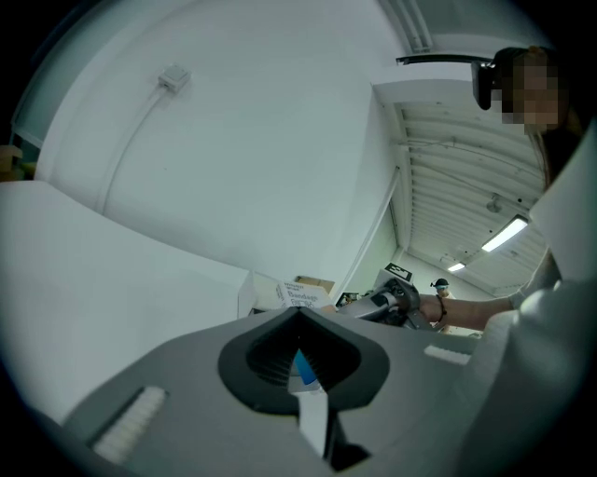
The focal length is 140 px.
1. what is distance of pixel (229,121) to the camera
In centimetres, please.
39.9
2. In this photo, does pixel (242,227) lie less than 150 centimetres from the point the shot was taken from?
yes
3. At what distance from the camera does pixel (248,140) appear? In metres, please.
0.472
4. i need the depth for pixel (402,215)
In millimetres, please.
2513
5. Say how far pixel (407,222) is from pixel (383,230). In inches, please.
34.5
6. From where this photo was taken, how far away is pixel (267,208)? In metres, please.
0.641
